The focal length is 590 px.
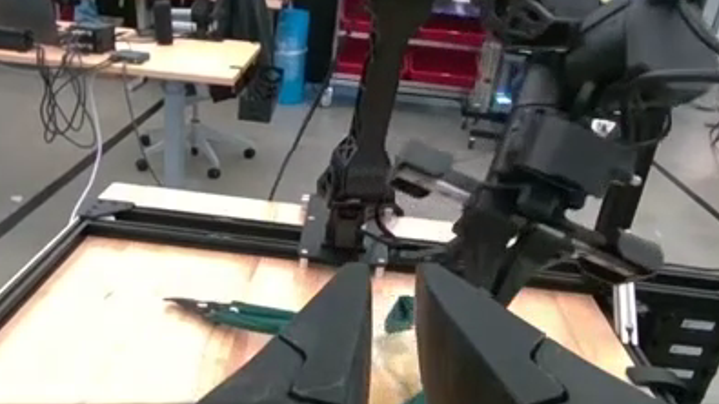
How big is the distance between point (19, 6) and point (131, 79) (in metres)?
0.526

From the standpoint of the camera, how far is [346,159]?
0.771 m

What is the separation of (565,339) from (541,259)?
0.411m

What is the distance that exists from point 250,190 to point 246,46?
81.2 cm

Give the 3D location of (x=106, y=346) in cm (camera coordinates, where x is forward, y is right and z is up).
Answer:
(62.2, -27.1, -15.5)

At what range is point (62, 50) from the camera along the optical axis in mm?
2122

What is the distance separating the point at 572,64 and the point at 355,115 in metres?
0.398

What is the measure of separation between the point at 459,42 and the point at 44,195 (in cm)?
331.4

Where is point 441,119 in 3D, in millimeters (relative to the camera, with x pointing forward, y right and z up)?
(4685, 643, 655)

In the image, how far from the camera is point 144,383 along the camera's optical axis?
57.9cm

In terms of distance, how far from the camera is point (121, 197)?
3.042ft

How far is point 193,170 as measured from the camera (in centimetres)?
327.6

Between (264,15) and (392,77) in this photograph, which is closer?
(392,77)

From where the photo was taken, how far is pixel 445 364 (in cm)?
8.5

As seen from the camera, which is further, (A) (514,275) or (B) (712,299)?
(B) (712,299)

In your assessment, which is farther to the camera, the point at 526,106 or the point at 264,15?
the point at 264,15

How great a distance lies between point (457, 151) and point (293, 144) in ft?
3.644

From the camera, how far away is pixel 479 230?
38.6 cm

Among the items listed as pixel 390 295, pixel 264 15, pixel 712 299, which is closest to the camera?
pixel 390 295

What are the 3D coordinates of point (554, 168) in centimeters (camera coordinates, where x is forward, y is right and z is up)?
(34.6, 11.3, 2.0)

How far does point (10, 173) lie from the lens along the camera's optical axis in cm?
295.5

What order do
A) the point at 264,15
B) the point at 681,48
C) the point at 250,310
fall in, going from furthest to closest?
the point at 264,15, the point at 250,310, the point at 681,48

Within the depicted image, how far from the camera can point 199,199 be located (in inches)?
37.77
